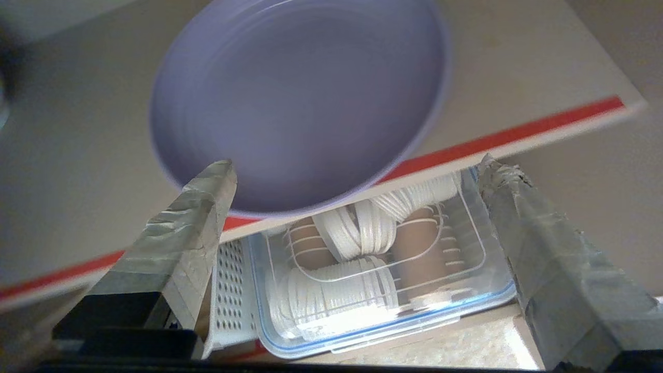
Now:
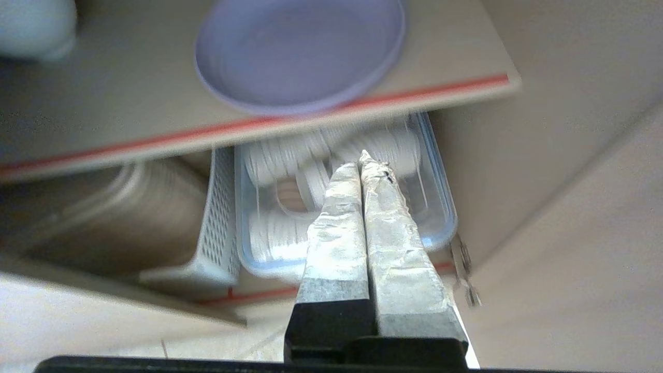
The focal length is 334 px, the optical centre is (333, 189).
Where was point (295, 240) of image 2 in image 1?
[324, 307]
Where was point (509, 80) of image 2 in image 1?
[626, 104]
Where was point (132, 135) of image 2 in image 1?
[89, 251]
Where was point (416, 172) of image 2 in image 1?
[458, 194]
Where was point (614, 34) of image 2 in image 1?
out of view
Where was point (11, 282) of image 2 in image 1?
out of view
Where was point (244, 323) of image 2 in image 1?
out of view
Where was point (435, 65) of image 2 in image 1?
[500, 94]
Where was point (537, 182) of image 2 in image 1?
out of view
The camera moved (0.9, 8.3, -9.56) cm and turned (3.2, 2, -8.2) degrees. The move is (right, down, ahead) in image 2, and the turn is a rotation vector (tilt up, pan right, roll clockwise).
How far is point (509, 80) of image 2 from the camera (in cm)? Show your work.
Same point in image 1: (626, 104)
Lens distortion: small
With the camera's turn undone = (626, 104) rotated by (-3.2, -2, 8.2) degrees = (611, 166)
Shift in x = 611 − 509 = 102 px
Pixels from centre = 611 − 333 = 278 px
Depth = (focal length × move right − pixels from centre × move ahead) / shift = (334 × 0.9 − 278 × (-9.56)) / 102 = (300.6 − (-2657.68)) / 102 = 2958.28 / 102 = 29.0 cm
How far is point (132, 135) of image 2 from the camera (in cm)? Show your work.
Same point in image 1: (89, 251)
Lens distortion: small
With the camera's turn undone = (89, 251) rotated by (-3.2, -2, 8.2) degrees = (60, 235)
Shift in y = 235 − 135 = 100 px
Pixels from centre = 235 − 189 = 46 px
Depth = (focal length × move down − pixels from centre × move ahead) / shift = (334 × 8.3 − 46 × (-9.56)) / 100 = (2772.2 − (-439.76)) / 100 = 3211.96 / 100 = 32.1 cm
